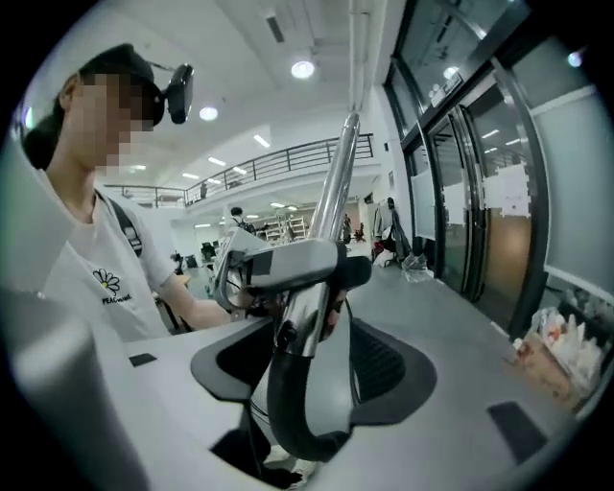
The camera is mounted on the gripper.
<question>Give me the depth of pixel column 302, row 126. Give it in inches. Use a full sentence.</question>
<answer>The z-distance from the camera to pixel column 302, row 126 is 153 in.</answer>
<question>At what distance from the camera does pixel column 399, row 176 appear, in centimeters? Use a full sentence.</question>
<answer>From the lens, pixel column 399, row 176 is about 263 cm away.</answer>
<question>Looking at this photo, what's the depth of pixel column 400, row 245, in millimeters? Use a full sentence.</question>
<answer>Pixel column 400, row 245 is at a depth of 2731 mm.</answer>
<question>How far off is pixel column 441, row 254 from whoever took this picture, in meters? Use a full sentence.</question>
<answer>Pixel column 441, row 254 appears at a camera distance of 1.90 m.</answer>
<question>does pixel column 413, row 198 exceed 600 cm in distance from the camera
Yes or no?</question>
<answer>No</answer>
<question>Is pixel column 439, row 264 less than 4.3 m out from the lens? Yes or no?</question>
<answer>Yes</answer>
